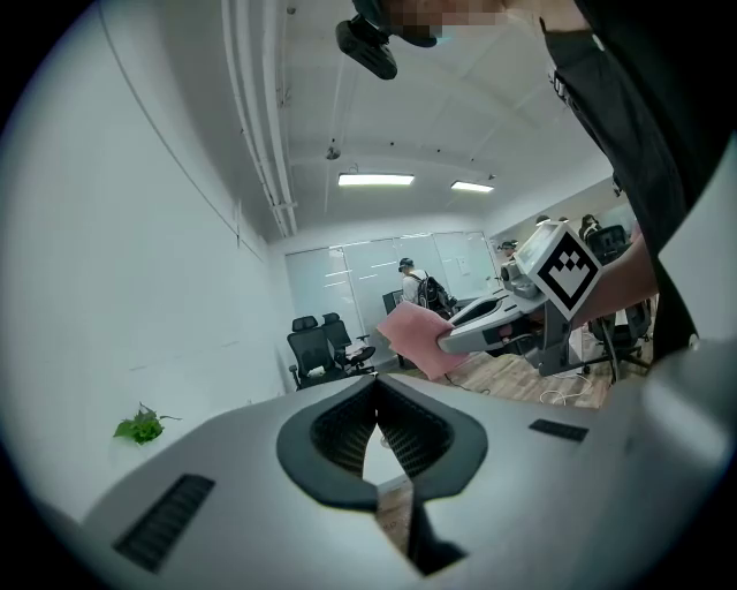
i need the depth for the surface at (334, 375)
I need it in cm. I'd say 188.8 centimeters.
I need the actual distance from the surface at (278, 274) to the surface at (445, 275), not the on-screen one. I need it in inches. Approximately 138.9 inches.
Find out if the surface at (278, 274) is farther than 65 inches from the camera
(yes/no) yes
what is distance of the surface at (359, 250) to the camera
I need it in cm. The depth is 335.8 centimeters.
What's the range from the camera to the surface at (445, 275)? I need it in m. I'd estimate 3.886 meters.
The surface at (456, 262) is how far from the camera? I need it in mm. About 4062 millimeters.
